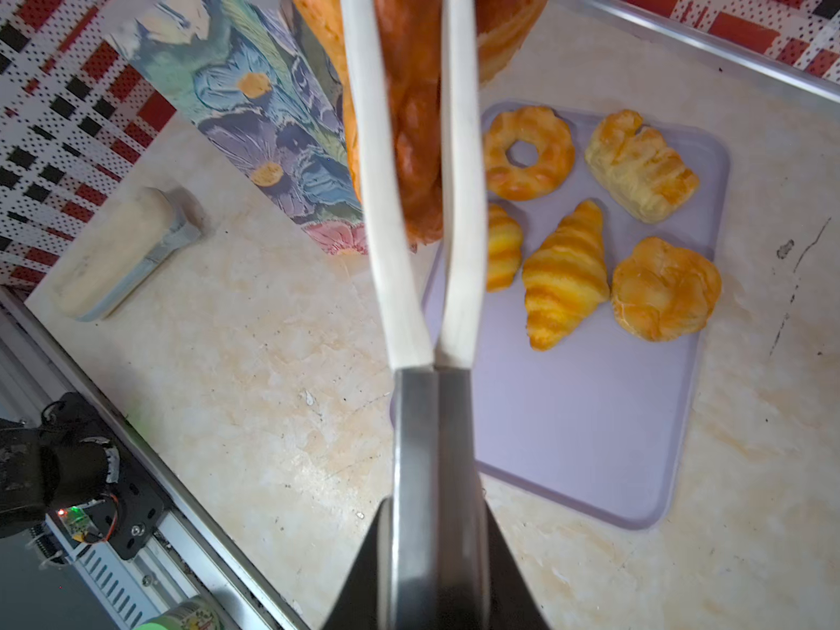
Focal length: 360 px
| the lilac tray range from camera | 34.6 centimetres. |
| width of the beige block in scene | 8.7 centimetres. |
| est. distance the lilac tray seen at column 591, row 426 to the round bun seen at column 664, row 289 | 13.4 centimetres. |
| the beige block/the croissant closer to camera | The croissant. |
| the round bun z distance from camera | 31.3 centimetres. |
